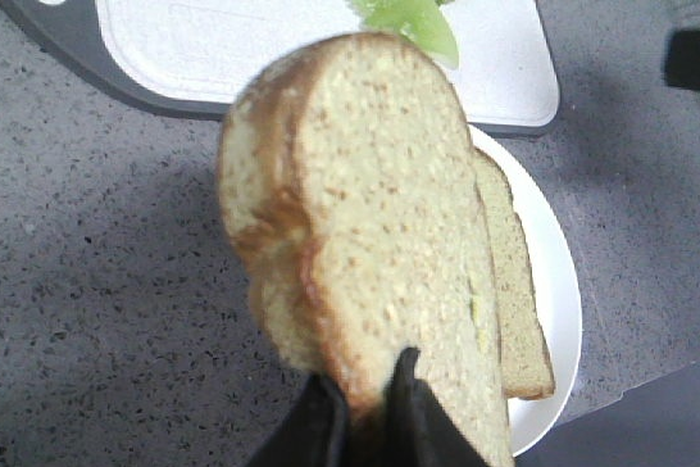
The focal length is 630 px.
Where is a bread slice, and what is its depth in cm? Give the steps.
Location: (528, 377)
Opposite edges: (502, 169), (530, 398)
Size in the image = √((530 - 502)² + (398 - 169)²) = 231 px
True size ≈ 12.9 cm
Distance from the camera = focal length × true size / size in the image = 630 × 12.9 / 231 = 35.2 cm
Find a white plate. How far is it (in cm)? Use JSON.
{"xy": [533, 417], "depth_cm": 33.4}
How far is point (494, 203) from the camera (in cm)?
33.3
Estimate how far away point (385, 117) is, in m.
0.131
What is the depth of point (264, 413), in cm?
26.3
